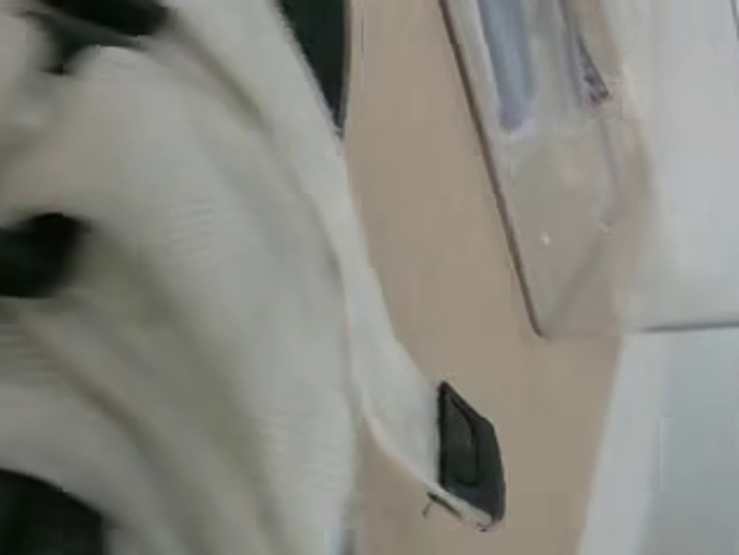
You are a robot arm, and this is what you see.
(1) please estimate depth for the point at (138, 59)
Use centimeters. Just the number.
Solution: 9.1
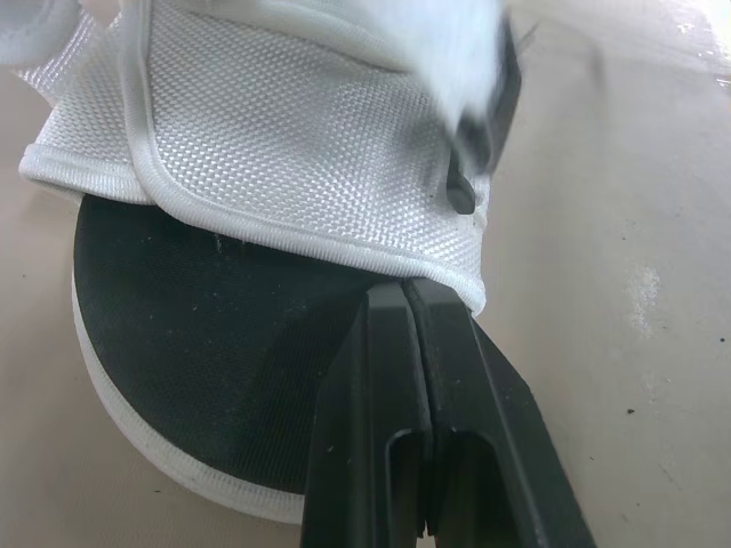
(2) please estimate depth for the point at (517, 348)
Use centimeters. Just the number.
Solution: 12.6
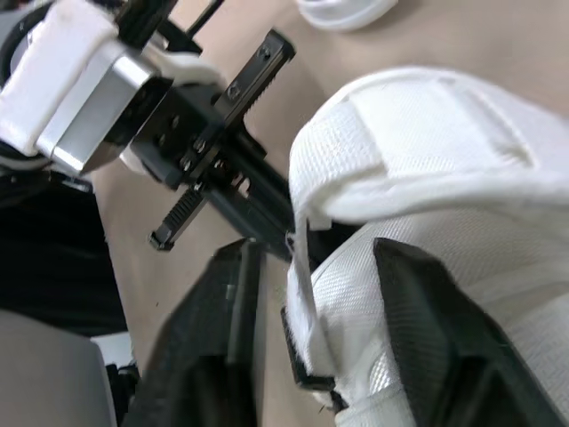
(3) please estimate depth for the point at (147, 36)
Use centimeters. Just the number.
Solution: 11.0
